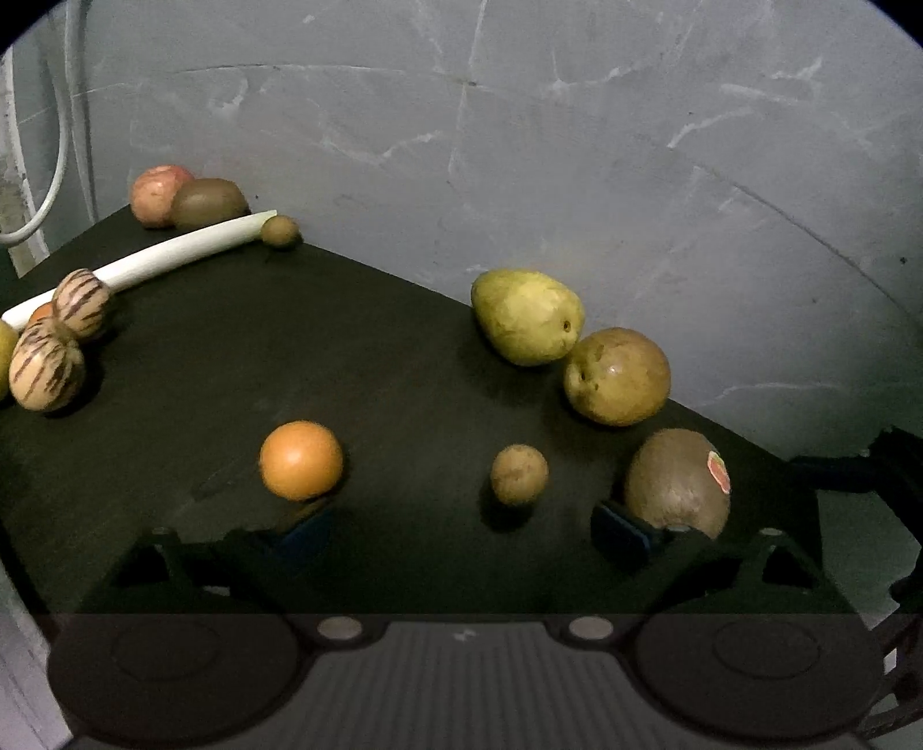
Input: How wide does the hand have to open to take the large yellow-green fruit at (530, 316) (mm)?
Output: 62 millimetres
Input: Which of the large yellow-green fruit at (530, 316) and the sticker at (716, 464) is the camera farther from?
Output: The large yellow-green fruit
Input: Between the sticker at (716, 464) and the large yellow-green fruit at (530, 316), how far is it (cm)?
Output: 12.3 centimetres
